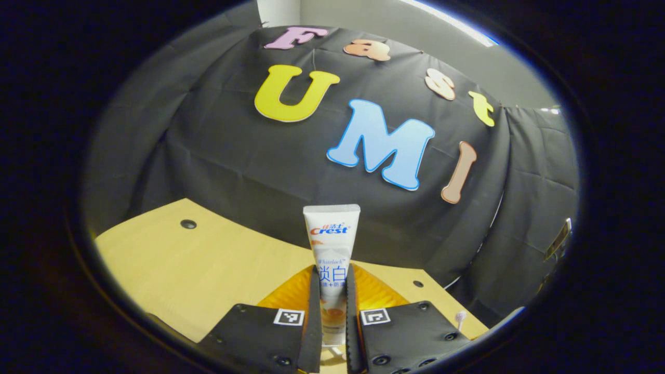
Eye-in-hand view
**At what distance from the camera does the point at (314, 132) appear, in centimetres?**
~58.3 centimetres

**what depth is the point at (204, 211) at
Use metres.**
~0.501 metres

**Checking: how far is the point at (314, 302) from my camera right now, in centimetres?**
~7.7 centimetres

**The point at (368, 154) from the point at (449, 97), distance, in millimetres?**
~642 millimetres

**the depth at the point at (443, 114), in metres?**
~0.596 metres

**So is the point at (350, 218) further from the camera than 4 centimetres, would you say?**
yes

